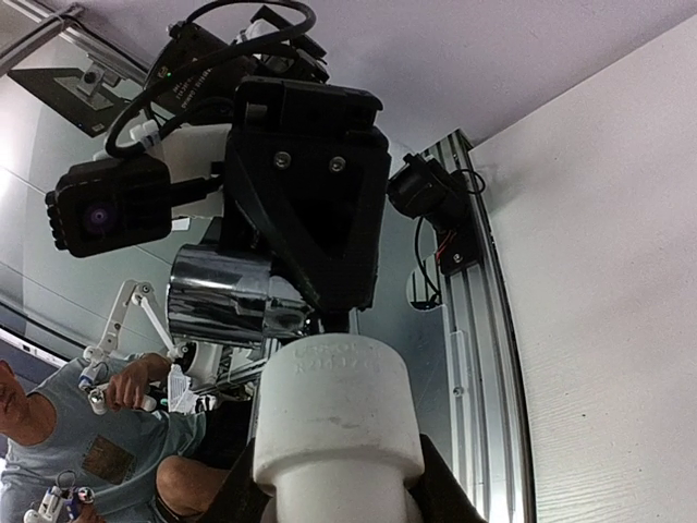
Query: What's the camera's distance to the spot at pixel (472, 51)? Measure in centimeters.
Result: It's roughly 52.9cm from the lens.
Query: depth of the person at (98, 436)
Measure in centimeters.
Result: Close to 77.9cm.
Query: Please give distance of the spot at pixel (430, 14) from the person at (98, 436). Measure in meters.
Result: 1.189m or so.
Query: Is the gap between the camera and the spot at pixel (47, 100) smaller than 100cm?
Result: Yes.
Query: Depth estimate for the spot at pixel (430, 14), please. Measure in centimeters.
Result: Its depth is about 49.0cm.
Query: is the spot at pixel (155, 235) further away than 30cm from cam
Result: No.
